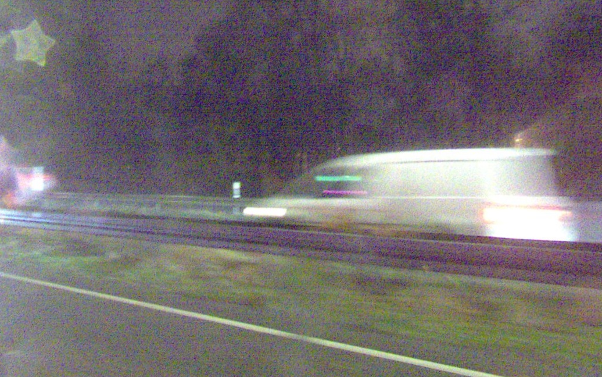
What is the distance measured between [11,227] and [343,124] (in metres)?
44.9

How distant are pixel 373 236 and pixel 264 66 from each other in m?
25.1

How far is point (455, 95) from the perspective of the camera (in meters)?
36.2

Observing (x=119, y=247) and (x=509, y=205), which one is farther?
(x=119, y=247)

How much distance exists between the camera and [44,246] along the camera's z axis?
9.53 m

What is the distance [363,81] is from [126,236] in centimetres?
4112

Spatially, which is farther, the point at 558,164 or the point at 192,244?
the point at 558,164

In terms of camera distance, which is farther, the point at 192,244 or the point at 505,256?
the point at 192,244

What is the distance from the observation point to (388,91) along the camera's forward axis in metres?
32.6

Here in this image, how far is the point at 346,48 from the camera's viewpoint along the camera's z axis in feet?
175

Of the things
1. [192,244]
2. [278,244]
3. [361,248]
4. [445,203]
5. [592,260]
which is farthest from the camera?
[445,203]

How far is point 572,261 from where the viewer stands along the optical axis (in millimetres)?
5475

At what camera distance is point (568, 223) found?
8.22 metres

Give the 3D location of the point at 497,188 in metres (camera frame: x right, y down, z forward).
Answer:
(2.68, -0.01, 8.71)

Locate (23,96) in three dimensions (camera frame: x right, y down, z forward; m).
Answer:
(-16.04, -5.13, 31.32)

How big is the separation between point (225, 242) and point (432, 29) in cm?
2420

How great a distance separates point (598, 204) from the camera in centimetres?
807

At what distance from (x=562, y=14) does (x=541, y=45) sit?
43.3 meters

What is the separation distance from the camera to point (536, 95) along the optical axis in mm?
22147

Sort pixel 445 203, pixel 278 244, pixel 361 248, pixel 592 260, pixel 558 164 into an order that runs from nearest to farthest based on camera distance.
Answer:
1. pixel 592 260
2. pixel 361 248
3. pixel 278 244
4. pixel 558 164
5. pixel 445 203

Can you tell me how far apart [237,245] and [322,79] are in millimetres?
32305

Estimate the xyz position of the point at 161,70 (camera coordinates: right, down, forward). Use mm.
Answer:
(-11444, -9405, 46134)

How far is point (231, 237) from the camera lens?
7.41 meters
